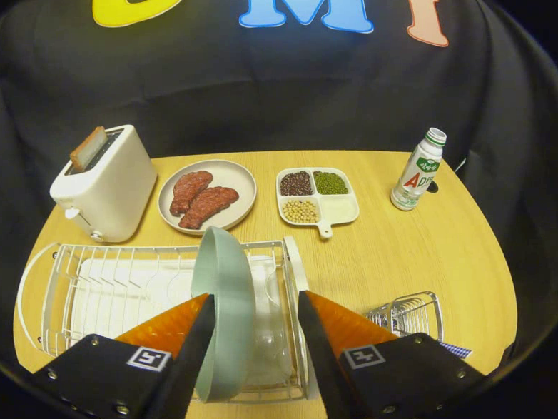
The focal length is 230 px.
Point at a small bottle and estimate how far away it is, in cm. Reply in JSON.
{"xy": [422, 164], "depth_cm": 33.1}
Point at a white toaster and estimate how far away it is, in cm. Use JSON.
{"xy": [99, 195], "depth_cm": 31.8}
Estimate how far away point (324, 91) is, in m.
0.541
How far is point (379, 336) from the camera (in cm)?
7.7
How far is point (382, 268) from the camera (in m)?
0.340
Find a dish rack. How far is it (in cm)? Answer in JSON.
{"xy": [125, 282], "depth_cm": 33.3}
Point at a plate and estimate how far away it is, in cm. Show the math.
Location: (232, 177)
Edges: (158, 208), (255, 185)
Size in the image = sqrt((255 - 158)^2 + (208 - 185)^2) = 100 px
Real size ≈ 20.5 cm
Depth = focal length * real size / size in the image = 230 * 20.5 / 100 = 47.1 cm
